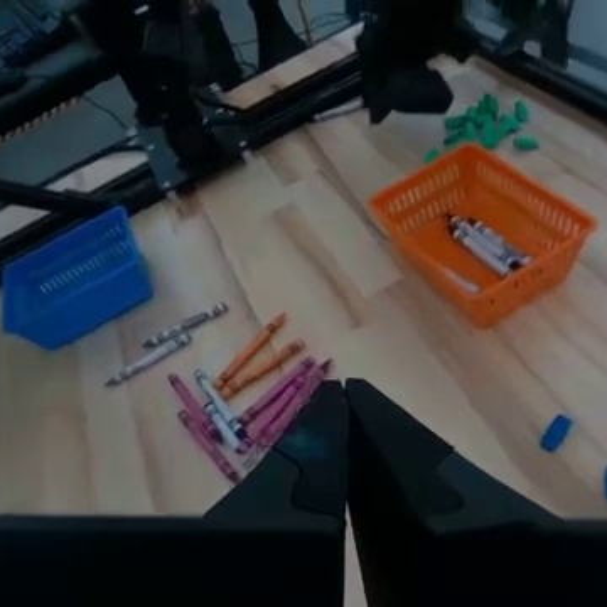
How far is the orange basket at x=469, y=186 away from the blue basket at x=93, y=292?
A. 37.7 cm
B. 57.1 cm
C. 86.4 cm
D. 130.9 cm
A
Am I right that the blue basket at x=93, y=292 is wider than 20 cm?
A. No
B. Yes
A
